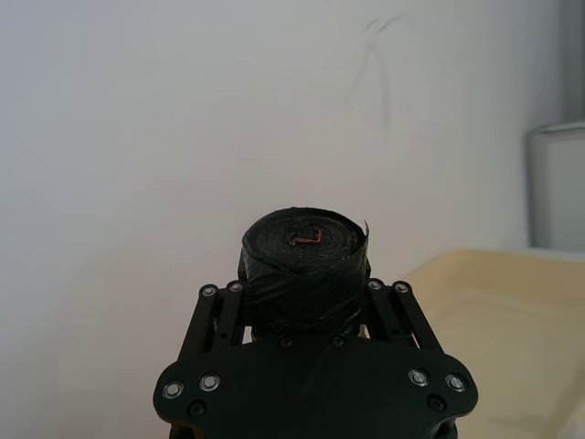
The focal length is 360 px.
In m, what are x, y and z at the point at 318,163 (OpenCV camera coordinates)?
(0.032, -0.067, 0.421)

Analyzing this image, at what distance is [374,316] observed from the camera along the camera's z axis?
0.493 ft

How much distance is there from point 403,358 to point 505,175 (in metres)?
0.765

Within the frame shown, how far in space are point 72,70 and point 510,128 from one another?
795mm

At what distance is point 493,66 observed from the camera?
67.3 centimetres

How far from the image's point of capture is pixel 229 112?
34.8 centimetres

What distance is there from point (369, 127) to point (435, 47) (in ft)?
0.660

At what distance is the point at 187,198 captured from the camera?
0.338 m

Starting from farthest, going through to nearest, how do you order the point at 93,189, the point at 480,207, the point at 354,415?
1. the point at 480,207
2. the point at 93,189
3. the point at 354,415

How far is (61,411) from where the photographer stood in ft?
0.906

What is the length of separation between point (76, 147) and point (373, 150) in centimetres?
34.0

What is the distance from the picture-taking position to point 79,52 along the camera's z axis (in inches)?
10.27

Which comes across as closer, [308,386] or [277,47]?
[308,386]

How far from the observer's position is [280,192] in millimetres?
399

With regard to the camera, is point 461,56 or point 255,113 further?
point 461,56

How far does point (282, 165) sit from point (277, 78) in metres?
0.091

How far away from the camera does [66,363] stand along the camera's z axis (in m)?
0.278

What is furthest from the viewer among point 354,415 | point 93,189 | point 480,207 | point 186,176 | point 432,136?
point 480,207

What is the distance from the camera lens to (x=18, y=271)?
0.259 metres

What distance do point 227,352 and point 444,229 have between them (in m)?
0.564

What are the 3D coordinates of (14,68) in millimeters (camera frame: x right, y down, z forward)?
(-187, -103, 240)

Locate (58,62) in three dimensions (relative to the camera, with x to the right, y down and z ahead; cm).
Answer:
(-16.7, -11.3, 25.4)
